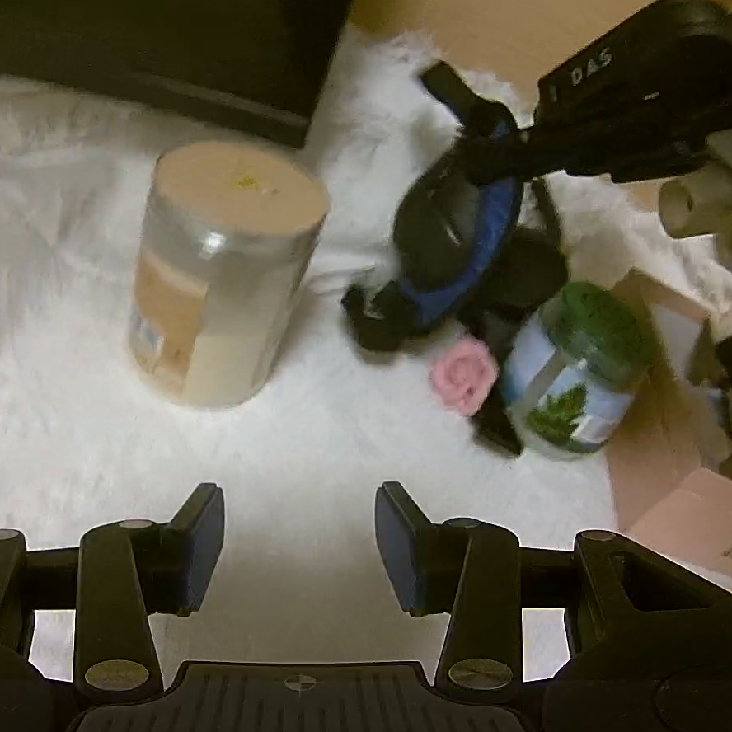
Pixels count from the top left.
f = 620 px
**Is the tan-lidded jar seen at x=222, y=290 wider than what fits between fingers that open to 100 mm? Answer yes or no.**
No.

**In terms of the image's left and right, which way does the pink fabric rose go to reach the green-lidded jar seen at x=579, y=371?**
right

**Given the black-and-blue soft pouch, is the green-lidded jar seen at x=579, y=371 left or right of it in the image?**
right

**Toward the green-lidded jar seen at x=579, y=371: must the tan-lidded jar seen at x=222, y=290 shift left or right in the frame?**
right

